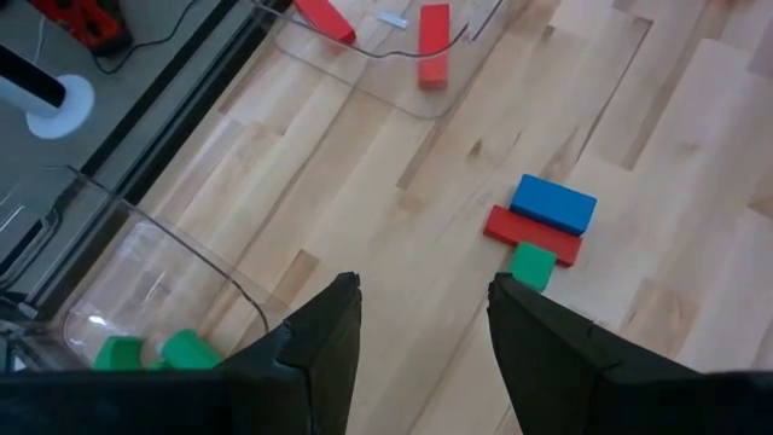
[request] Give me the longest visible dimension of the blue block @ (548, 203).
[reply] 5.9 centimetres.
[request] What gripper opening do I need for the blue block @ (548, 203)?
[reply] 3.3 centimetres.
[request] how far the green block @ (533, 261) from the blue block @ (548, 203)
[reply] 4.9 centimetres.
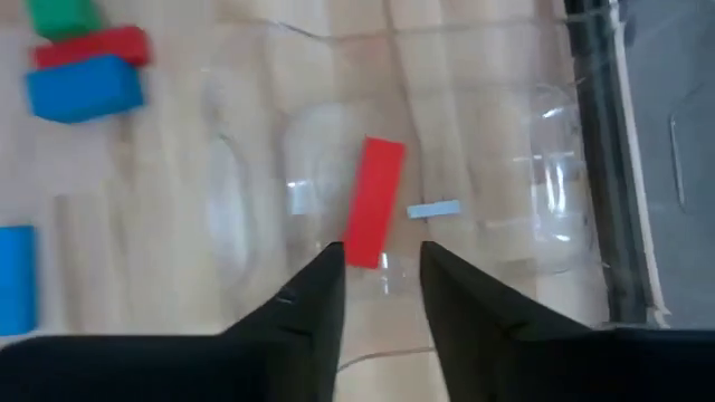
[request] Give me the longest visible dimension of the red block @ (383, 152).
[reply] 8.9 centimetres.
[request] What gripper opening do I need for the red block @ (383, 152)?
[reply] 2.9 centimetres.
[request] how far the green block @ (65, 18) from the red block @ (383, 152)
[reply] 22.9 centimetres.
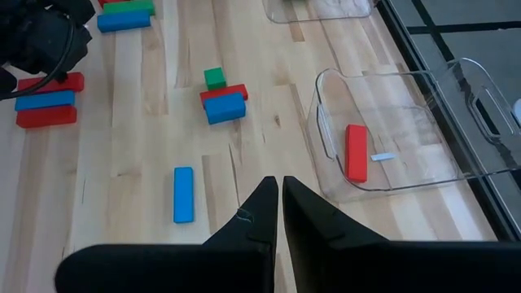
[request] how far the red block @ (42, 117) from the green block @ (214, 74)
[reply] 26.4 centimetres.
